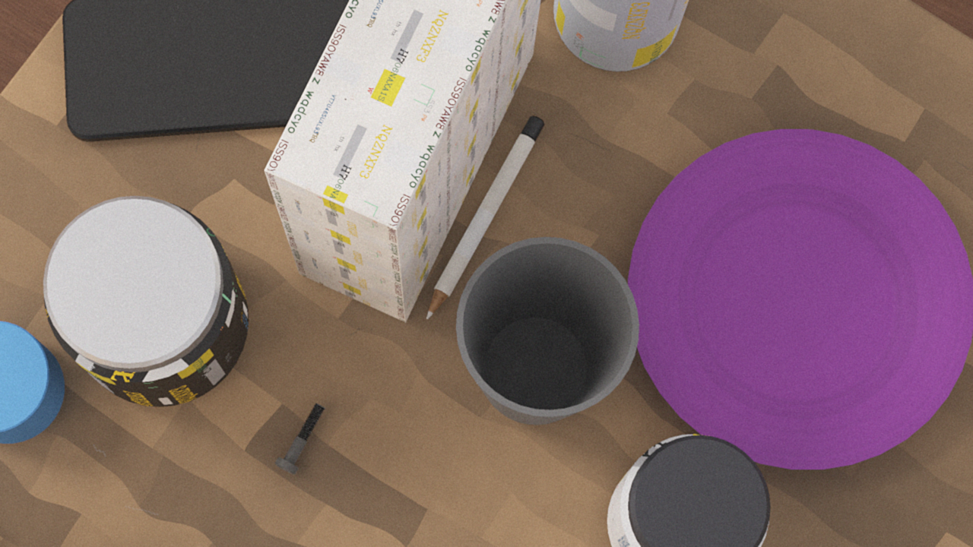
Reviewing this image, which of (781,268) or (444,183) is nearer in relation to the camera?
(444,183)

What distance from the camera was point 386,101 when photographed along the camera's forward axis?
783 mm

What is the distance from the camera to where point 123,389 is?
0.90 m

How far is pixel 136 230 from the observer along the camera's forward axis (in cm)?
86.7

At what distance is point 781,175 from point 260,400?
11.23 inches

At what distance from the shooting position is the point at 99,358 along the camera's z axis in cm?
85.4

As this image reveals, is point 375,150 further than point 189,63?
No

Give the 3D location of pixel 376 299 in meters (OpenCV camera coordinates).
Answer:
(-0.054, 0.013, 0.939)

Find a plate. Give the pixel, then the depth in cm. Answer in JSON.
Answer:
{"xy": [802, 298], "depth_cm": 96.7}

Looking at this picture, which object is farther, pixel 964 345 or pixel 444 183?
pixel 964 345

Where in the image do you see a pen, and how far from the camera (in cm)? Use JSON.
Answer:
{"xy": [486, 212], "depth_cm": 96.8}

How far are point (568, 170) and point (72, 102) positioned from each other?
254mm

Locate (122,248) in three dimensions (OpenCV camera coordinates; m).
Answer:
(-0.164, -0.011, 0.865)

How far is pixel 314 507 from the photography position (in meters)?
0.94

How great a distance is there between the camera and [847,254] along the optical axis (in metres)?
0.97

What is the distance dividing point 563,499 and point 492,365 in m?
0.07

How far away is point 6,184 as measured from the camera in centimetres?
97.5

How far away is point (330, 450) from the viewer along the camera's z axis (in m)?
0.95

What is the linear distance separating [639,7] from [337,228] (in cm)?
18.8
